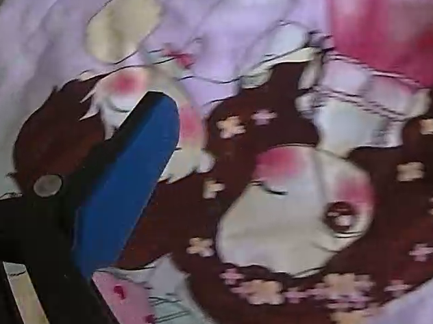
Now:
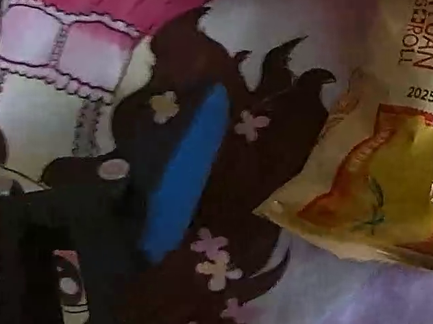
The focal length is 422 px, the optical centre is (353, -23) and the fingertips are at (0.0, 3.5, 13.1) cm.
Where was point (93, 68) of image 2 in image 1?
[390, 101]
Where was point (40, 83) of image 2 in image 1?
[352, 104]
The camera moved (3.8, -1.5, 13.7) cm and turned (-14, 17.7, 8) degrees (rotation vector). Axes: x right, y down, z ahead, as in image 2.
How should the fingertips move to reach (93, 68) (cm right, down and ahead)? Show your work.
Match in image 1: (390, 101)
Lens distortion: too large to triangulate
Estimated depth ≈ 12.1 cm
Right of the camera ≈ -8.8 cm
Down from the camera ≈ 3.1 cm
From the fingertips = (right, down, depth) − fingertips = (-8.8, 3.1, 12.1) − (0.0, 3.5, 13.1) = (-8.8, -0.4, -1.0) cm
If I closed now, would that point be between the fingertips? no
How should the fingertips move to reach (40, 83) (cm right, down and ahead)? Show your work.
Match in image 1: (352, 104)
Lens distortion: too large to triangulate
Estimated depth ≈ 11.3 cm
Right of the camera ≈ -10.9 cm
Down from the camera ≈ 3.7 cm
From the fingertips = (right, down, depth) − fingertips = (-10.9, 3.7, 11.3) − (0.0, 3.5, 13.1) = (-10.9, 0.2, -1.8) cm
If I closed now, would that point be between the fingertips? no
